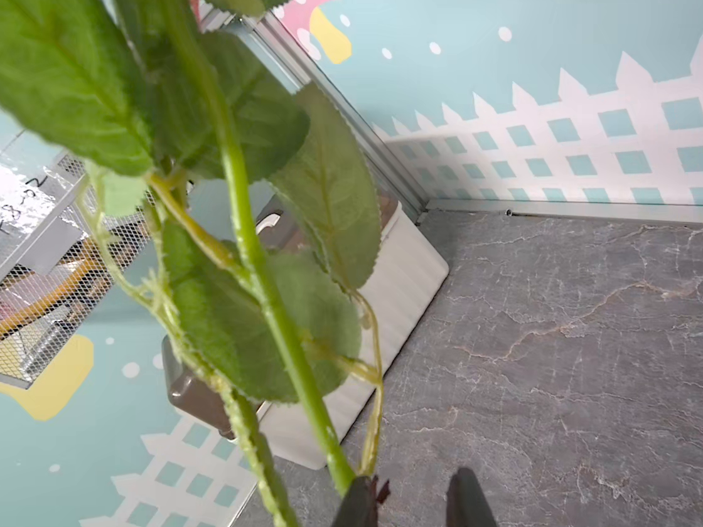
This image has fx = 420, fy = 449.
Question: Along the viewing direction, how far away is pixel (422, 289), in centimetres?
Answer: 56.8 cm

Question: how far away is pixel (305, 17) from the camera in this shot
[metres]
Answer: 0.602 m

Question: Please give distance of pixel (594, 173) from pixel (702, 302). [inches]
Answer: 7.5 in

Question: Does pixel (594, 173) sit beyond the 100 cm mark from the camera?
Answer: no

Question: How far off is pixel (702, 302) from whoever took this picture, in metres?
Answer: 0.320 m

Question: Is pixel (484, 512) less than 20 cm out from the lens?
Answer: yes

